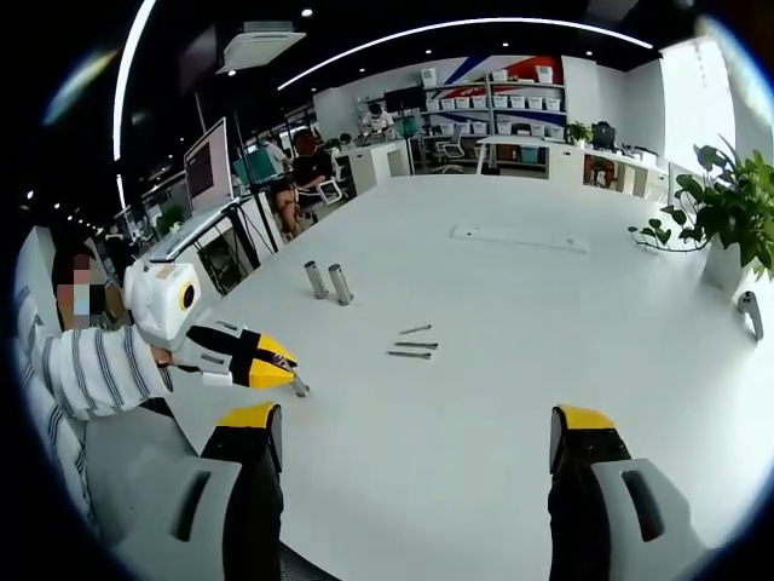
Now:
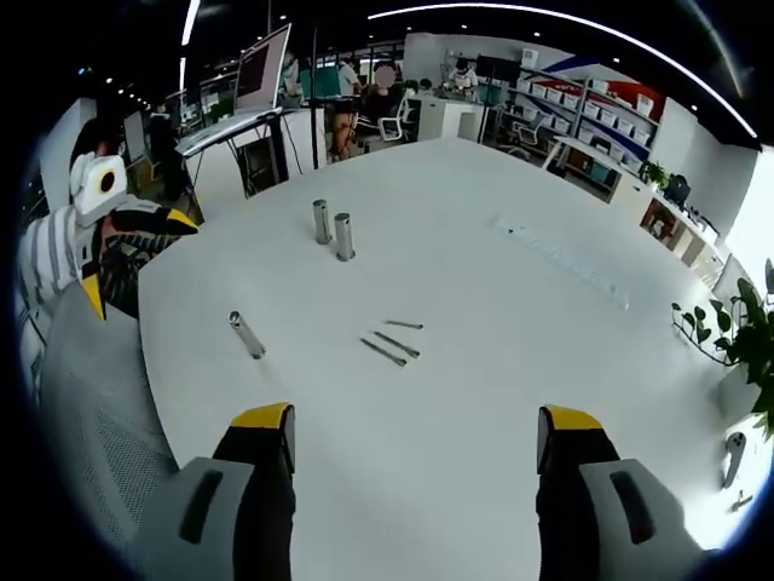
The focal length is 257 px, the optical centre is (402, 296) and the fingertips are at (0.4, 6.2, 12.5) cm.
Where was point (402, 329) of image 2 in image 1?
[417, 333]
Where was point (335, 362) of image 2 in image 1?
[374, 375]
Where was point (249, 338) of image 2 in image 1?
[296, 379]
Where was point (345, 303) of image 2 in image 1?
[362, 332]
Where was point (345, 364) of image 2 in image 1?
[383, 374]
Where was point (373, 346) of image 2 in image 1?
[399, 353]
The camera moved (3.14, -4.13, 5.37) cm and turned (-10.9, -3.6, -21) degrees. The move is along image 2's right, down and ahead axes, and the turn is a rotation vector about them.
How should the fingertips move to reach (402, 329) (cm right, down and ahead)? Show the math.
Same point in image 1: (417, 333)
Lens distortion: small
Without the rotation = (417, 333) rotated by (10.9, 3.6, 21) degrees = (427, 291)
Disparity in y = 291 - 329 = -38 px
Pixels from centre = 291 - 296 = -5 px
Depth = (focal length * move down - pixels from centre * move ahead) / disparity = (257 * (-4.13) - (-5) * 5.37) / (-38) = (-1061.41 - (-26.85)) / (-38) = -1034.56 / (-38) = 27.2 cm
Right of the camera = (x - centre x) * depth / focal length = (402 - 402) * 27.2 / 257 = 0.0 cm
Down from the camera = (y - centre y) * depth / focal length = (329 - 296) * 27.2 / 257 = 3.5 cm
Offset = (right, down, depth) - fingertips = (0.0, 3.5, 27.2) - (0.4, 6.2, 12.5) = (-0.4, -2.7, 14.7) cm
Would the fingertips close on that exact spot? no
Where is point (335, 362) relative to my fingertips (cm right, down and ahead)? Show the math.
Same point in image 1: (374, 375)
Lens distortion: small
Without the rotation = (374, 375) rotated by (10.9, 3.6, 21) degrees = (374, 313)
Disparity in y = 313 - 362 = -49 px
Pixels from centre = 313 - 296 = 17 px
Depth = (focal length * move down - pixels from centre * move ahead) / disparity = (257 * (-4.13) - 17 * 5.37) / (-49) = (-1061.41 - 91.29) / (-49) = -1152.7 / (-49) = 23.5 cm
Right of the camera ~ -6.4 cm
Down from the camera ~ 6.3 cm
Offset = (right, down, depth) - fingertips = (-6.4, 6.3, 23.5) - (0.4, 6.2, 12.5) = (-6.8, 0.1, 11.0) cm
Would the fingertips close on that exact spot? no
